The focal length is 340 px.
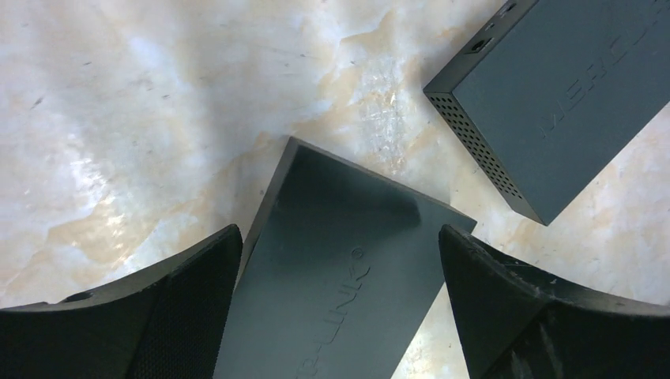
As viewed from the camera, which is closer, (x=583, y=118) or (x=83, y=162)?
(x=83, y=162)

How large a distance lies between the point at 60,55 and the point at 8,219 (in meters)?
0.070

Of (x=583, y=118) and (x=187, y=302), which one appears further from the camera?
(x=583, y=118)

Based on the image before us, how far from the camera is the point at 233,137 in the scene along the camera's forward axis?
0.496 ft

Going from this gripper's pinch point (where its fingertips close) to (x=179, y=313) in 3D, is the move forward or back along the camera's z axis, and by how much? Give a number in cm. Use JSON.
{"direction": "back", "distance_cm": 5.8}

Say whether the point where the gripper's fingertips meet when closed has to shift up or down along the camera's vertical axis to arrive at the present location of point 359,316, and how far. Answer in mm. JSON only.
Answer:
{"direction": "down", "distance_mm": 43}

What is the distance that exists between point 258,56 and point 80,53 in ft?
0.216

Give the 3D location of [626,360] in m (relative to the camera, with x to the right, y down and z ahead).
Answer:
(0.047, 0.028, 0.056)

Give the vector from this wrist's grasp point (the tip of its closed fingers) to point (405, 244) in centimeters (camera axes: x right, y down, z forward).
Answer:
(3.1, 0.7, 1.3)

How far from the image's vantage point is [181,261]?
0.099 meters

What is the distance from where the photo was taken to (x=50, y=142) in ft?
0.435

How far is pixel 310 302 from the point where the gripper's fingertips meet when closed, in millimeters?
36

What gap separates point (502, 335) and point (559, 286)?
21 millimetres

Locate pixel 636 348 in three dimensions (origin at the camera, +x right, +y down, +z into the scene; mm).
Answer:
(46, 25, 53)

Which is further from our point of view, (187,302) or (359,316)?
(359,316)

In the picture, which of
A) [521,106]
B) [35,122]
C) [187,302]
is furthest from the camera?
[521,106]

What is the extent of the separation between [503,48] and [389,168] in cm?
7.4

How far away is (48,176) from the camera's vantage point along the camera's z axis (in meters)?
0.136

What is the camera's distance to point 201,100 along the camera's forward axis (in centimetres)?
14.3

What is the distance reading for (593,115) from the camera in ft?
0.565

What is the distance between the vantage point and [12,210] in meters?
0.136

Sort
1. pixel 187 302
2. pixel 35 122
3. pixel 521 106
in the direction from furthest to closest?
pixel 521 106, pixel 35 122, pixel 187 302

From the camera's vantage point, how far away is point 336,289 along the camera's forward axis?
6.27 inches

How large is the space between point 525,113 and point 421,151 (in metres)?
0.051

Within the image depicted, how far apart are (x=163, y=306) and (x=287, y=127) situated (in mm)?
95

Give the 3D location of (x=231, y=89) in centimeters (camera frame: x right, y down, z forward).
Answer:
(-4.7, -4.3, 14.5)

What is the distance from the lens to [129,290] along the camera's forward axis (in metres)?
0.077
